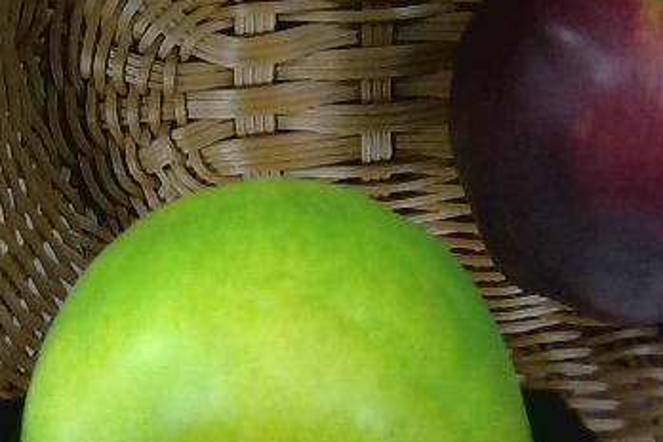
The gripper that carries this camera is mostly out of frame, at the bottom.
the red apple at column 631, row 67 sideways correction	right: 7.2 centimeters
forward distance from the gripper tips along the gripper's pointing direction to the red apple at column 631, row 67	2.0 centimeters
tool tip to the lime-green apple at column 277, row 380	4.6 centimeters
